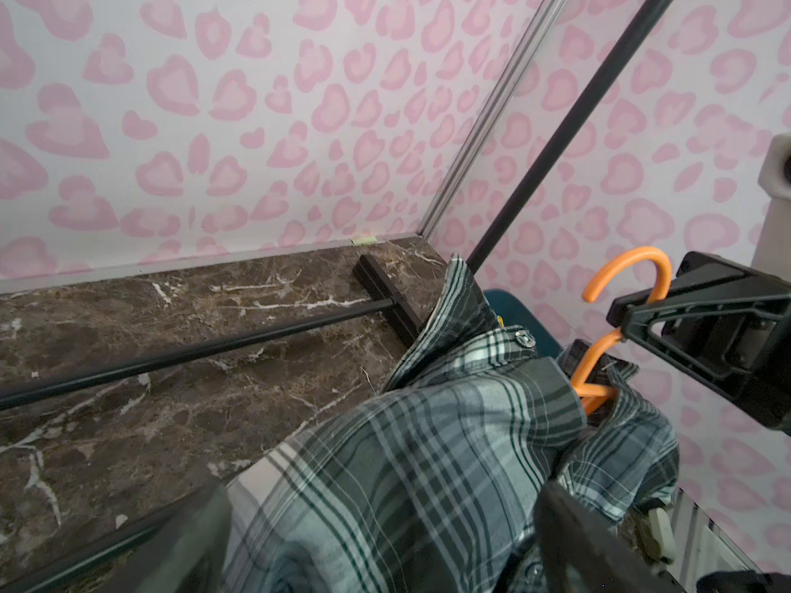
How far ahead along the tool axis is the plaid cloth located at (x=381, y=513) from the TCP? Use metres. 0.053 m
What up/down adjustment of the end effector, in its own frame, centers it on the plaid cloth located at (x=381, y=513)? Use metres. 0.084 m down
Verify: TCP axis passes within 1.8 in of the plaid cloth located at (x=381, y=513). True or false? false
